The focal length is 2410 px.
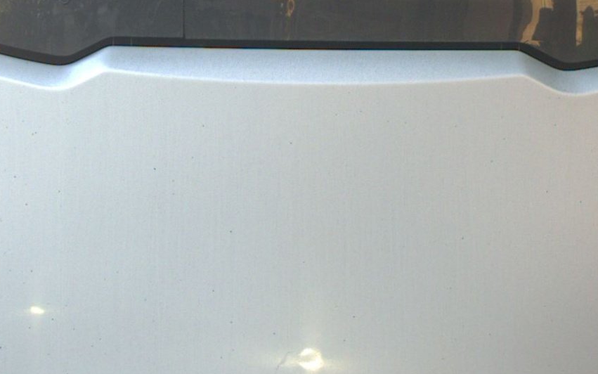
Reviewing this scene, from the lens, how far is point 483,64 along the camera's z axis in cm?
633

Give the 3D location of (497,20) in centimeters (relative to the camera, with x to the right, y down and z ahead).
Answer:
(52, -43, 629)

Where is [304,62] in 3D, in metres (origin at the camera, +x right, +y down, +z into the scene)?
(0.01, -0.32, 6.25)

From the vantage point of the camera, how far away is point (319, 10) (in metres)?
6.24

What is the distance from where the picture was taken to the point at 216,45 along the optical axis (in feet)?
20.6

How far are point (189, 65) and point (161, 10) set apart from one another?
16 centimetres

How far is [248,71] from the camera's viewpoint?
20.6 feet

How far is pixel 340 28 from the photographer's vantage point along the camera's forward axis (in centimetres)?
628

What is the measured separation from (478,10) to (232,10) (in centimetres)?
64

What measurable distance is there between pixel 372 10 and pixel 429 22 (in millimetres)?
164

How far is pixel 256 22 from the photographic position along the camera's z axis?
6293mm

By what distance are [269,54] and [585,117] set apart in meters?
0.84

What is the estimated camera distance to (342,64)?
635 centimetres

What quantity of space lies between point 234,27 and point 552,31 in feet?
2.72

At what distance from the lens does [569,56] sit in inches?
248

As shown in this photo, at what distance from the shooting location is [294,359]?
6.31 meters

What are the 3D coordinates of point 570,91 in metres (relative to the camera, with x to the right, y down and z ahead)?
(0.71, -0.25, 6.33)

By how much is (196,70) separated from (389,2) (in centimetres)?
53
